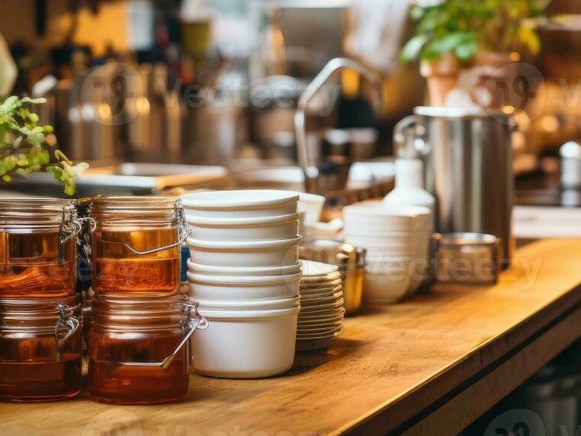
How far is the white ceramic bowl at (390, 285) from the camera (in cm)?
225.4
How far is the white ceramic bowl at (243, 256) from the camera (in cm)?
167.5
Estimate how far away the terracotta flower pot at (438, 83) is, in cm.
339.1
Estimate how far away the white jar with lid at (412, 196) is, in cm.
255.9
